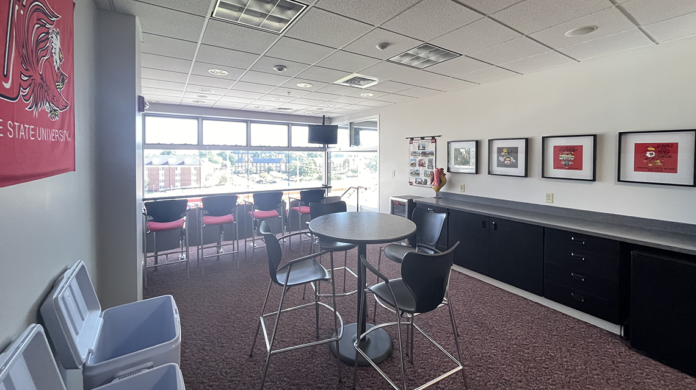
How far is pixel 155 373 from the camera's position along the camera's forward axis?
1282 millimetres

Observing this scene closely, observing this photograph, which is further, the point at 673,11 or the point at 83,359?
the point at 673,11

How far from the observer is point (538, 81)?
365 centimetres

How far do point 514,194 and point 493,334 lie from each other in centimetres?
199

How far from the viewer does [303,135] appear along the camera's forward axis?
7664 mm

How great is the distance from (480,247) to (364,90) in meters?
2.81

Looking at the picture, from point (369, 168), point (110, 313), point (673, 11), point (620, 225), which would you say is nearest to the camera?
point (110, 313)

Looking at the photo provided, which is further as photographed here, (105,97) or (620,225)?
(620,225)

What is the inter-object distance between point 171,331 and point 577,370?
108 inches

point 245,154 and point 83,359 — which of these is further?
point 245,154

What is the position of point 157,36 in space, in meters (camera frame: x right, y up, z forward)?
(-1.66, 1.39, 2.68)

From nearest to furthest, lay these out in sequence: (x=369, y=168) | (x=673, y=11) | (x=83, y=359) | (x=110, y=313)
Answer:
(x=83, y=359) < (x=110, y=313) < (x=673, y=11) < (x=369, y=168)

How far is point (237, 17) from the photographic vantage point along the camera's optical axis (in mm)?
2369

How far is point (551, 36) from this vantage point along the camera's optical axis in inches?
103

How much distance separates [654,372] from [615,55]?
2.82 metres

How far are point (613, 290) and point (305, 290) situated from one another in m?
2.96

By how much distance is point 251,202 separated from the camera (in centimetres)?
529

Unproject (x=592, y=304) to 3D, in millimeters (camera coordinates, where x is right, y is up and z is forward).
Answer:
(2251, -1015, 2832)

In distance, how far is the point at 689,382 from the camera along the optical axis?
6.91 feet

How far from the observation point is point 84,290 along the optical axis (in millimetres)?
1688

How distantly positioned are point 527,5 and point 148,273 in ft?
16.6

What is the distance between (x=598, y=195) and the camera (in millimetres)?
3209

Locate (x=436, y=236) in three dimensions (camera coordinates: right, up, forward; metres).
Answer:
(0.85, -0.40, 2.98)
